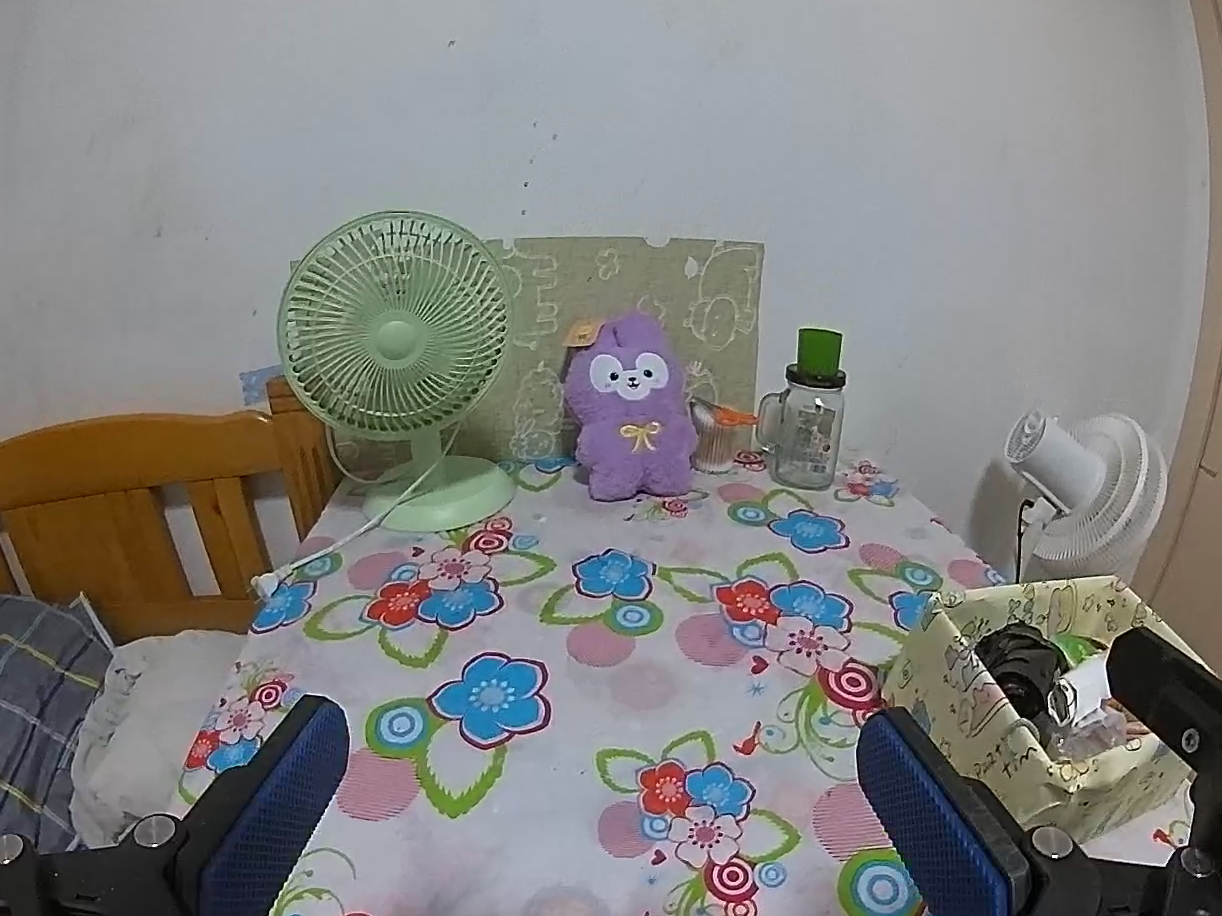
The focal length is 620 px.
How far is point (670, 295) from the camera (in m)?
0.728
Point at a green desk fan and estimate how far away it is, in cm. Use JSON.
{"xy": [395, 308], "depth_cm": 48.2}
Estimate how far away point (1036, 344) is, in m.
0.802
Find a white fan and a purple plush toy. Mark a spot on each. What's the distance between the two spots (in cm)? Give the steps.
White fan: at (1100, 470), depth: about 69.9 cm
Purple plush toy: at (622, 385), depth: about 67.3 cm
Offset across the image: about 73.3 cm
Depth offset = 69.9 - 67.3 = 2.6 cm
Straight-line distance = sqrt(offset across the image^2 + depth offset^2) = sqrt(73.3^2 + 2.6^2) = 73.3 cm
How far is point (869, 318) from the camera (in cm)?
76.4
